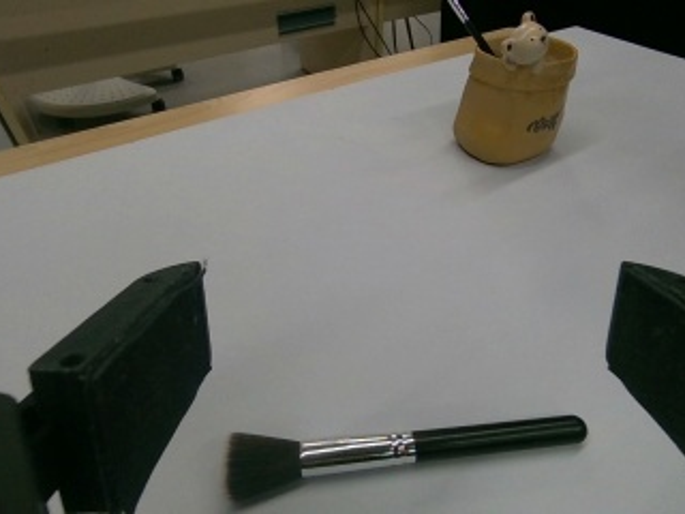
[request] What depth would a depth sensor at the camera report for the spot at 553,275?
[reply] 10.6 inches
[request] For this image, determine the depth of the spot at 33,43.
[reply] 46.8 inches
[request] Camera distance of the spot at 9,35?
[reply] 45.3 inches
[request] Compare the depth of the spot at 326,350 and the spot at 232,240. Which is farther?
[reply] the spot at 232,240
